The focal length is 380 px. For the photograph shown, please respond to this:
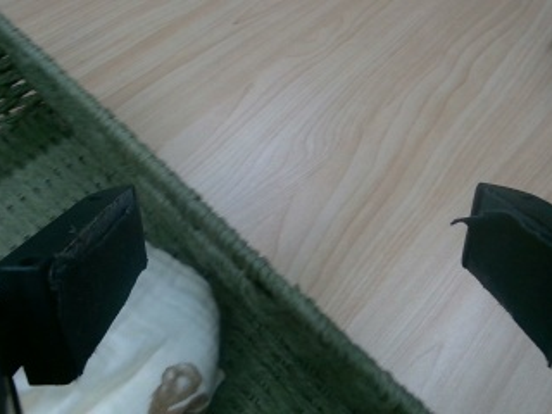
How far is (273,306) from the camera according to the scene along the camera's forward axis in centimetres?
14.0

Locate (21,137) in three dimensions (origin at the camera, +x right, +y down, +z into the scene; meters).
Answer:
(-0.186, -0.051, 0.273)

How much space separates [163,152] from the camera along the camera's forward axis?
279mm

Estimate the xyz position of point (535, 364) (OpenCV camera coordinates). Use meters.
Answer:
(0.158, 0.096, 0.226)

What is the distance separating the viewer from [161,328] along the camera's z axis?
185mm

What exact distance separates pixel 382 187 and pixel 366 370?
0.606ft

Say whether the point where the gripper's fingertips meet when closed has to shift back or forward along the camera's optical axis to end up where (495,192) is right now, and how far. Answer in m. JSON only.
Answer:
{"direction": "back", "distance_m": 0.026}

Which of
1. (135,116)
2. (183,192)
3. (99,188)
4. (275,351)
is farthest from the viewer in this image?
(135,116)

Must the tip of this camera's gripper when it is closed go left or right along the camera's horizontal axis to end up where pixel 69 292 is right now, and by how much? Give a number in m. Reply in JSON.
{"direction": "left", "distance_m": 0.046}

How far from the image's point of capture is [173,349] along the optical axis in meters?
0.181

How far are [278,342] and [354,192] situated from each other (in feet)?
0.390

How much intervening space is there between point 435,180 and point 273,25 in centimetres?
20.4

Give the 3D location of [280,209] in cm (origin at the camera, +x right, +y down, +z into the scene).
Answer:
(0.3, 0.2, 26.4)

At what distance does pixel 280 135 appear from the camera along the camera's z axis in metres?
0.292

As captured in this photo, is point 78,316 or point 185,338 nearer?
point 78,316

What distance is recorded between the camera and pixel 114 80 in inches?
12.14

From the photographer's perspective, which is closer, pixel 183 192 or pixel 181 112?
pixel 183 192

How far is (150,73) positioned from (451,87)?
0.257 m

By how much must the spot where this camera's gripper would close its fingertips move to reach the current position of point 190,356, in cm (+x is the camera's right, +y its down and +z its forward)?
(-5.2, 7.0, 6.9)

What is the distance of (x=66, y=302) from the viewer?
64 millimetres

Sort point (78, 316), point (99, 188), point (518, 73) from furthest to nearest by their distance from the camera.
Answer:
point (518, 73), point (99, 188), point (78, 316)

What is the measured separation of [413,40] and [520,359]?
27.7 cm

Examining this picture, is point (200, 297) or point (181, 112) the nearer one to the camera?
point (200, 297)

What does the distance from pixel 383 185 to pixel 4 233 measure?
26.0 centimetres

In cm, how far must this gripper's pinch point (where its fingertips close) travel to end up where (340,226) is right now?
15.3

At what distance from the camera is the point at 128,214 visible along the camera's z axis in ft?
0.291

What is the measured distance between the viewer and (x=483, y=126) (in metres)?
0.305
